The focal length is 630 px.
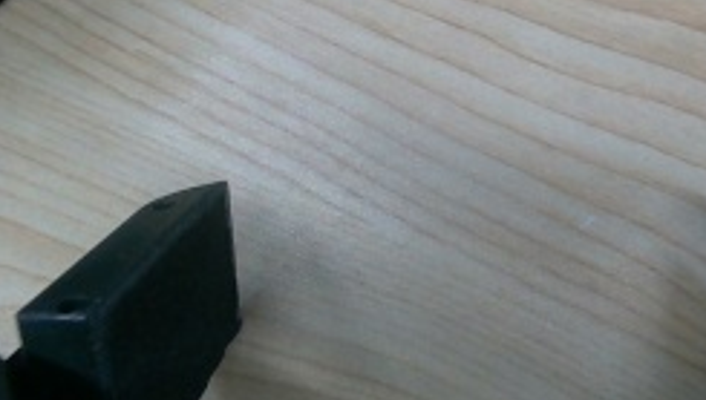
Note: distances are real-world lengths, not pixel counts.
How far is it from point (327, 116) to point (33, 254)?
0.06 metres

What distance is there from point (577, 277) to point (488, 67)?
0.04m

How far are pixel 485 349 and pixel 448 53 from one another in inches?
2.34

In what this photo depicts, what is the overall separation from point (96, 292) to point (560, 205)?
0.07m

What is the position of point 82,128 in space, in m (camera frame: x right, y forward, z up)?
(-0.050, 0.124, 0.014)

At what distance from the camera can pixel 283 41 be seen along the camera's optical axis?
129 mm

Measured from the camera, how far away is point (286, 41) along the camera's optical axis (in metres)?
0.13

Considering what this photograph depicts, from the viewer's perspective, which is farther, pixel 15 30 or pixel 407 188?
pixel 15 30

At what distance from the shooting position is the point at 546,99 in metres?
0.12

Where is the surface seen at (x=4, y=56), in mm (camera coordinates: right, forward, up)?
(-70, 134, 29)

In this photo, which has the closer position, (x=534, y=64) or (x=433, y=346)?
(x=433, y=346)

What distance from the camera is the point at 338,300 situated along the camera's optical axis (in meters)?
0.10

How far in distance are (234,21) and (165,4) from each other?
16mm

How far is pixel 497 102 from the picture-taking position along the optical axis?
0.384ft

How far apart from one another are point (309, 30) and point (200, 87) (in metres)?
0.03

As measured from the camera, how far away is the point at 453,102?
11.8 centimetres

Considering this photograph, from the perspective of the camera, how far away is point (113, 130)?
123 millimetres

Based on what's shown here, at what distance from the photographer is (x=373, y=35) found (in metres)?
0.13

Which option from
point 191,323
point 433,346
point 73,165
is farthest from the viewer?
point 73,165

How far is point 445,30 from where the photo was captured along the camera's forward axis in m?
0.13

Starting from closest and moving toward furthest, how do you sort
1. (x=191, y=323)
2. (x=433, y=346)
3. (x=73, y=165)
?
1. (x=191, y=323)
2. (x=433, y=346)
3. (x=73, y=165)

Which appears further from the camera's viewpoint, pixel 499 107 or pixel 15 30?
pixel 15 30

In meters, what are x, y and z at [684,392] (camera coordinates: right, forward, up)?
(0.050, 0.090, -0.029)
